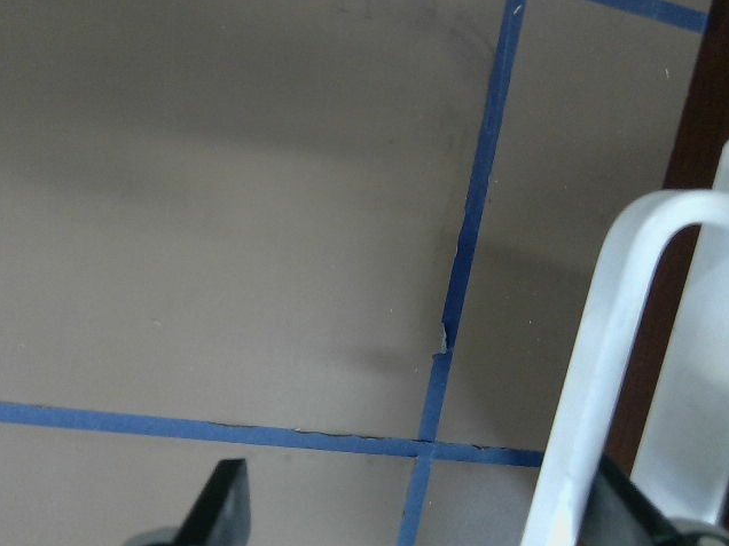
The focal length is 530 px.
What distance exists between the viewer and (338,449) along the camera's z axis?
27.9 centimetres

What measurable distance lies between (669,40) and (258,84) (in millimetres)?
208

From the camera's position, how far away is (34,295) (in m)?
0.241

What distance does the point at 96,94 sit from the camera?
229mm

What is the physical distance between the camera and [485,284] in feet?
0.902

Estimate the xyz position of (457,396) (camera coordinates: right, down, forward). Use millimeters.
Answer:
(50, 67, 285)

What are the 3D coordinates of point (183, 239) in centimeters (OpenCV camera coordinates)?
(-8.4, -1.5, 24.7)

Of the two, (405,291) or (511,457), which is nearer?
(405,291)

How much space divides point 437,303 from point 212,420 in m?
0.127

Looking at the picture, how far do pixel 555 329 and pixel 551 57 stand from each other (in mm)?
140

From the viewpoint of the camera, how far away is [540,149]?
266 mm

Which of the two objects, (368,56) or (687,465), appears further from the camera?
(368,56)

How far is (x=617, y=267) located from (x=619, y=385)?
0.031 metres

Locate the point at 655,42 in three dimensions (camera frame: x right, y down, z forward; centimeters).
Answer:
(14.7, -11.7, 26.4)

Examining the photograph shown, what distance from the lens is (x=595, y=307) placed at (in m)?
0.146

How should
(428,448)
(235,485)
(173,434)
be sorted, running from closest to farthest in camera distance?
(235,485) < (173,434) < (428,448)

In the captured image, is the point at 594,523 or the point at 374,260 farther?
the point at 374,260

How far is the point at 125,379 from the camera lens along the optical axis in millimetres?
254

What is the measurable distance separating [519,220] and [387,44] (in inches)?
4.26

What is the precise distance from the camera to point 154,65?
9.08 inches

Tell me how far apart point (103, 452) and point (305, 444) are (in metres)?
0.098

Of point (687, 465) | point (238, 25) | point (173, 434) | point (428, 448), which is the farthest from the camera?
point (428, 448)

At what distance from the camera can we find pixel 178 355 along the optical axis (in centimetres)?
25.6
